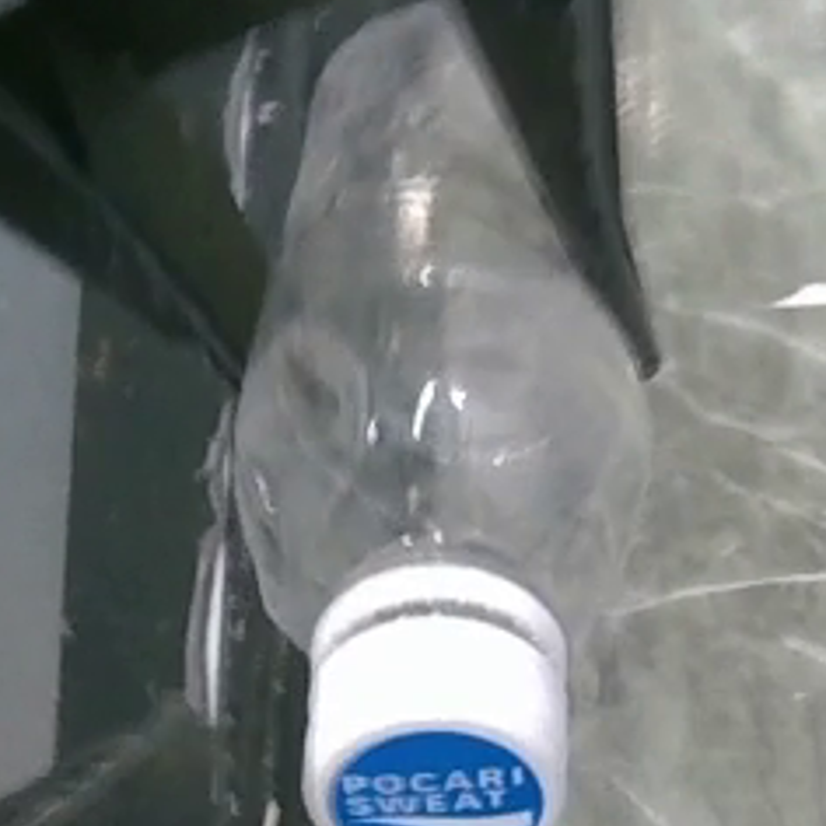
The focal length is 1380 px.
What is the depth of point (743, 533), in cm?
38.6
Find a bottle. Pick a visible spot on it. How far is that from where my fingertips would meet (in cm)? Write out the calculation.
Where the fingertips would meet: at (557, 745), depth ≈ 14.9 cm
Bottle: at (446, 432), depth ≈ 18.3 cm
Ahead = object depth - fingertip depth = 18.3 - 14.9 = 3.4 cm
Right of the fingertips ≈ -1.6 cm
Down from the fingertips ≈ -3.7 cm
Straight-line distance = √(ahead² + right² + down²) = √(3.4² + (-1.6)² + (-3.7)²) = 5.3 cm
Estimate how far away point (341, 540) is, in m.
0.181
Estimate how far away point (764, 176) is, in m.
0.401
